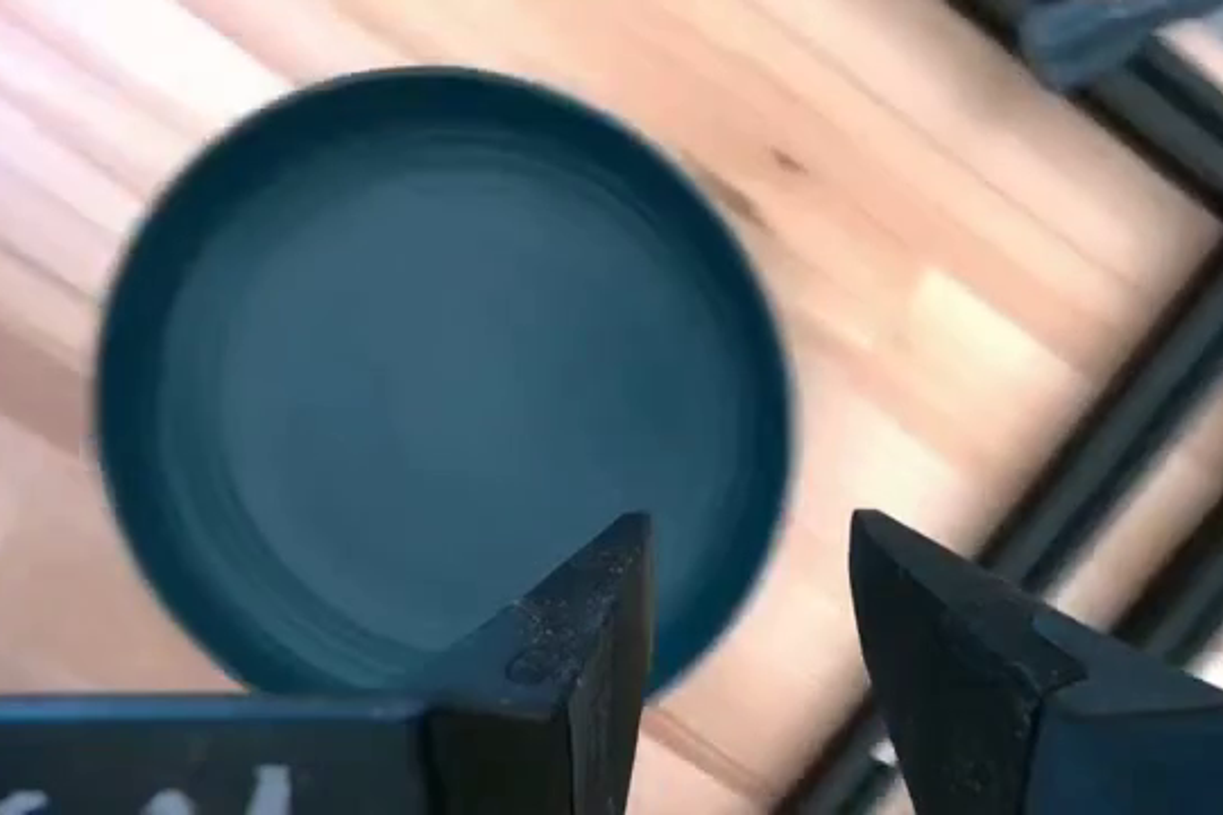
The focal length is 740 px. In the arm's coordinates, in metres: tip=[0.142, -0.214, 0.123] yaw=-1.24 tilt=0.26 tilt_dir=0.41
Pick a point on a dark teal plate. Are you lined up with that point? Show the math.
Dark teal plate: at (440, 361)
Spot straight below the gripper: (731, 430)
Error right in the picture ≈ -0.092 m
Error up in the picture ≈ 0.021 m
Picture right, in the arm's axes = (cos(yaw), sin(yaw)) = (cos(-1.24), sin(-1.24)) = (0.325, -0.946)
Picture up, in the arm's axes = (-sin(yaw), cos(yaw)) = (0.946, 0.325)
Move = error right · picture right + error up · picture up = -0.092 · (0.325, -0.946) + 0.021 · (0.946, 0.325) = (-0.010, 0.094) m
Goal = tip + move = (0.142, -0.214) + (-0.010, 0.094) = (0.132, -0.120) m
Distance to move = √((-0.010)² + 0.094²) = 0.095 m
Lined up (within 0.02 m)? 0.095 ≥ 0.02, so no
